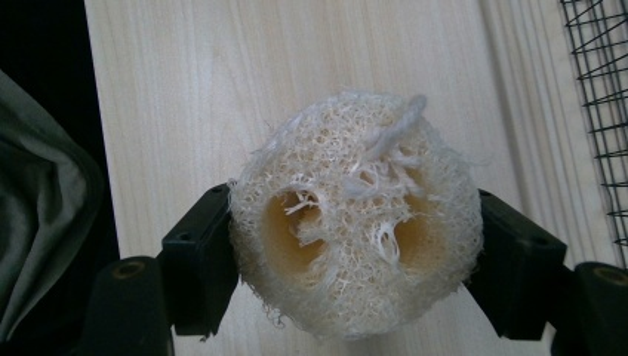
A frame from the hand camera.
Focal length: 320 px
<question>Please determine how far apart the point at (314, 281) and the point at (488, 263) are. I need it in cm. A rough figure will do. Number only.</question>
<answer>4</answer>
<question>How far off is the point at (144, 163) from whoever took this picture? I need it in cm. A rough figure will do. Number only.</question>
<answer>17</answer>
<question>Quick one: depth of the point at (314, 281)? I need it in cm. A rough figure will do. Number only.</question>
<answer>7</answer>
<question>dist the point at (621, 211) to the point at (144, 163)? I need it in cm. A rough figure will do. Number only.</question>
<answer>24</answer>
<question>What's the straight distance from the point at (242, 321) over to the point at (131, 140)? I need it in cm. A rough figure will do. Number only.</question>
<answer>11</answer>
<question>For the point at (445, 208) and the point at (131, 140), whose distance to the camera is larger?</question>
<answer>point at (131, 140)</answer>
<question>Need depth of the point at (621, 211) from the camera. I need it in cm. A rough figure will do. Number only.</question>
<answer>15</answer>
